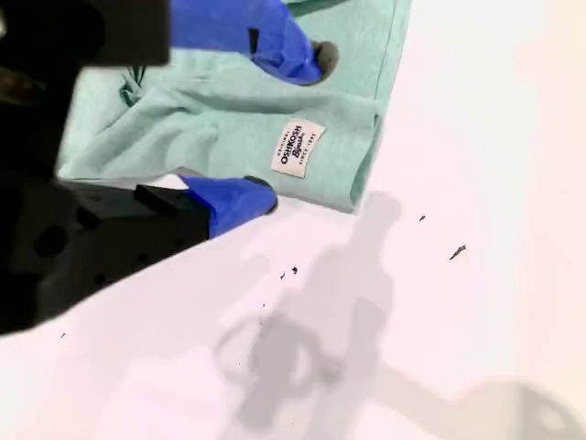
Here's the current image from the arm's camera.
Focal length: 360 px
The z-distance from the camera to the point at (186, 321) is 8.1 in.
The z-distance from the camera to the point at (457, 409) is 4.7 in.
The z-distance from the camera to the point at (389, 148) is 5.4 in.
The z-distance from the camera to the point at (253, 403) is 6.9 in.
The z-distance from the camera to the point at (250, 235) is 7.0 in.
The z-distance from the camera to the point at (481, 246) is 4.6 in.
